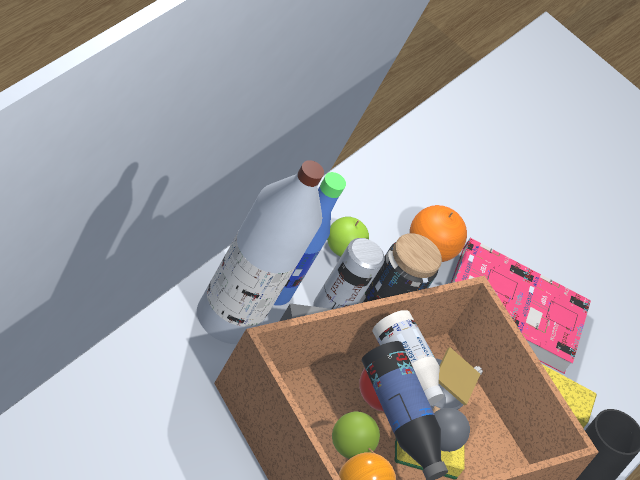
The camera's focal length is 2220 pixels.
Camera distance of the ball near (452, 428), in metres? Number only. 2.86
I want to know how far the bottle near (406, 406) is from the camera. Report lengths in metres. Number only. 2.82
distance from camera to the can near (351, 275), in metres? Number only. 2.98
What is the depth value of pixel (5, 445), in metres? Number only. 2.72
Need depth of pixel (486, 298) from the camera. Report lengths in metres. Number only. 3.04
